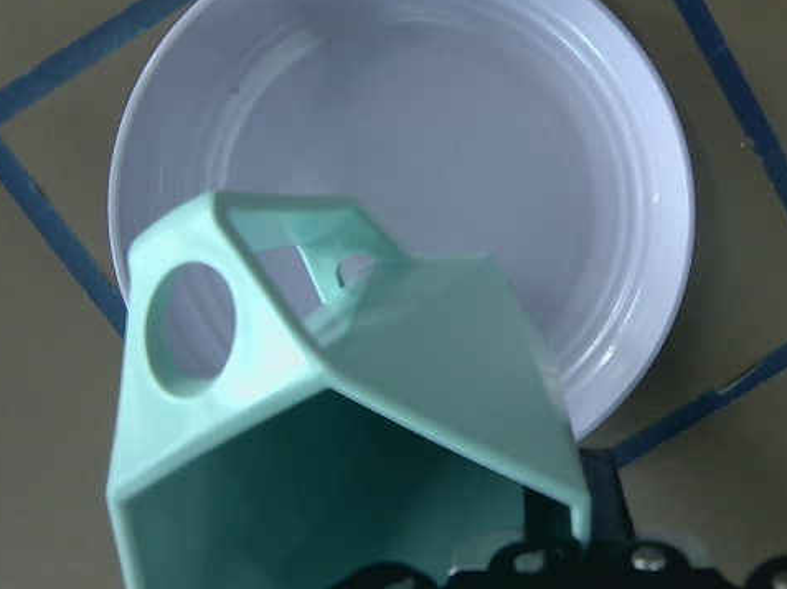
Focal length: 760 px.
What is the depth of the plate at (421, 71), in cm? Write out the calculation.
True size ≈ 19.2 cm
Opposite edges: (146, 65), (692, 237)
Size in the image = √((692 − 146)² + (237 − 65)²) = 572 px
Depth = focal length × true size / size in the image = 760 × 19.2 / 572 = 25.5 cm
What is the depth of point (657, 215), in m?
0.279
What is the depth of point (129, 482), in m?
0.131
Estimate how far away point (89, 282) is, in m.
0.284
